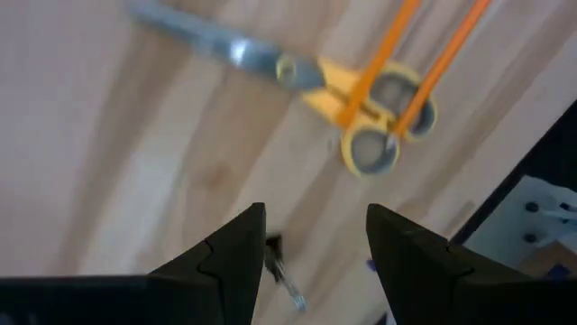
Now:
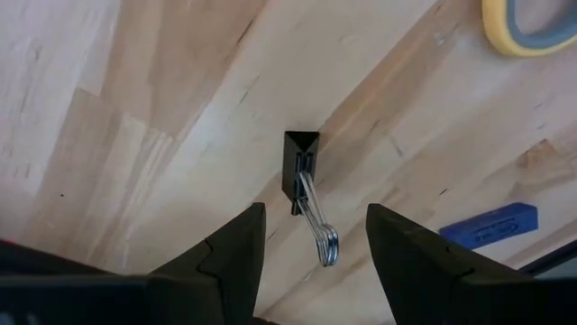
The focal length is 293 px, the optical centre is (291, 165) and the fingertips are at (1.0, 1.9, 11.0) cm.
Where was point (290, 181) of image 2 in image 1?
[269, 261]
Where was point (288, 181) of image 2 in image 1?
[268, 262]
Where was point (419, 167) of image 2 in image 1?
[339, 236]
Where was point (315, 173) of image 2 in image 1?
[283, 260]
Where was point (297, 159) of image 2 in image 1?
[271, 252]
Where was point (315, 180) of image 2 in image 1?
[284, 263]
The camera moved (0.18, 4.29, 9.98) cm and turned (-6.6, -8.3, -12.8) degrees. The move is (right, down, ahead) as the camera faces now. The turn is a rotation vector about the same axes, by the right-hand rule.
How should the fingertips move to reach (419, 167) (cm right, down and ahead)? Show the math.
Same point in image 1: (339, 236)
Lens distortion: small
Without the rotation = (339, 236) rotated by (6.6, 8.3, 12.8) degrees = (368, 217)
Parallax in x = 368 − 419 = -51 px
Pixels from centre = 368 − 291 = 77 px
Depth = (focal length × move right − pixels from centre × move ahead) ÷ parallax = (293 × 0.18 − 77 × 9.98) ÷ (-51) = (52.74 − 768.46) ÷ (-51) = -715.72 ÷ (-51) = 14.0 cm
Right of the camera = (x − centre x) × depth ÷ focal length = (419 − 291) × 14.0 ÷ 293 = 6.1 cm
Down from the camera = (y − centre y) × depth ÷ focal length = (167 − 165) × 14.0 ÷ 293 = 0.1 cm
From the fingertips = (right, down, depth) − fingertips = (6.1, 0.1, 14.0) − (1.0, 1.9, 11.0) = (5.1, -1.8, 3.0) cm
Would the fingertips close on that exact spot? no
